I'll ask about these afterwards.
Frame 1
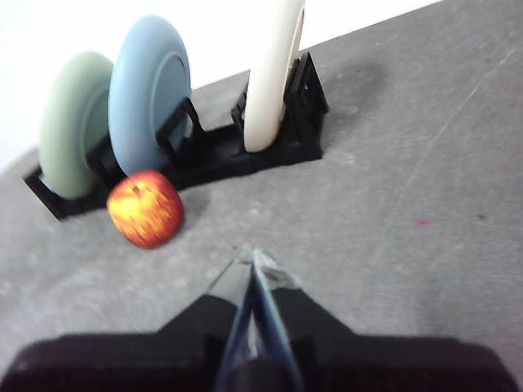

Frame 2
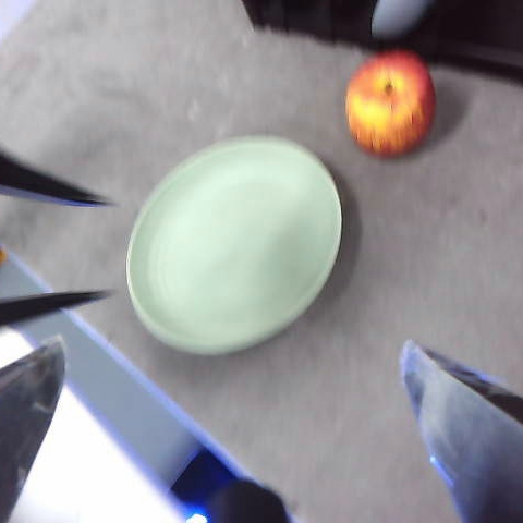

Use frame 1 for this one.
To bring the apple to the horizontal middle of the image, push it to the right.
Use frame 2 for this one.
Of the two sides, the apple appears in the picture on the right.
